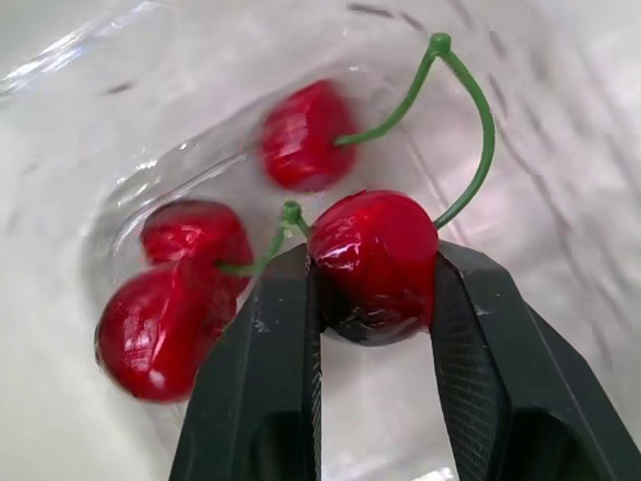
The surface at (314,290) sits 8 centimeters from the camera.
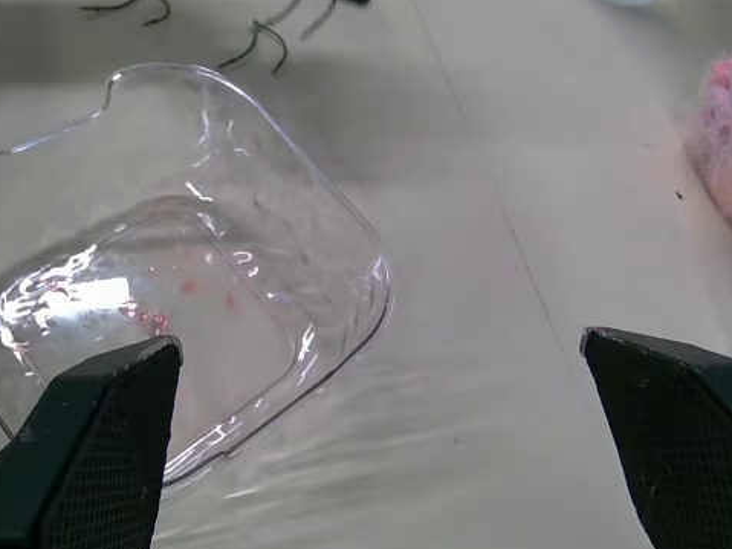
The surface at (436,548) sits 26 centimeters from the camera.
